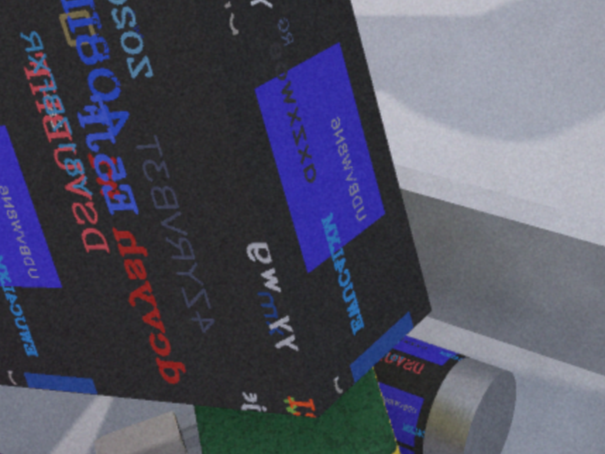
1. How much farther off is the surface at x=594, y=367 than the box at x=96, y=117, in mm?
Around 144 mm.
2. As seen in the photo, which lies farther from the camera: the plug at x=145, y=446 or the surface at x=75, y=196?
The plug at x=145, y=446.
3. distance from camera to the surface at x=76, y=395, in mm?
Around 515 mm.
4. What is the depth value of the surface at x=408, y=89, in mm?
Around 615 mm.
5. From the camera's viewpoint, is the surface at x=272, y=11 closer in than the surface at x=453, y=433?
Yep.
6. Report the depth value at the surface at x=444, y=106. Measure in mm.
Around 601 mm.
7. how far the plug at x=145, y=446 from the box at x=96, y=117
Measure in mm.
Around 181 mm.
